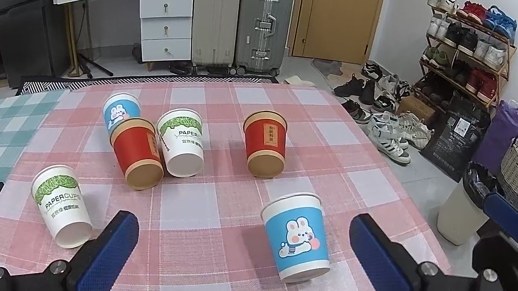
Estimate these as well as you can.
Q: For a two-finger grasp, how wide is the red cup @ <264, 128>, in cm?
A: Approximately 5.7 centimetres
Q: Determine the distance from the red cup @ <264, 128> to the blue bunny cup @ <292, 219>. (in cm)
A: Approximately 16.1 centimetres
Q: How far is the blue bunny cup @ <292, 219> from where the picture was taken, in cm?
A: Approximately 24.8 centimetres
Q: I need the length of the red cup @ <264, 128>. (in cm)
A: Approximately 10.3 centimetres
Q: distance from camera to the red cup @ <264, 128>, in cm?
A: Approximately 37.3 centimetres
Q: From where this photo was taken, how far away is the white paper cup @ <56, 193>, in cm?
A: Approximately 22.9 centimetres
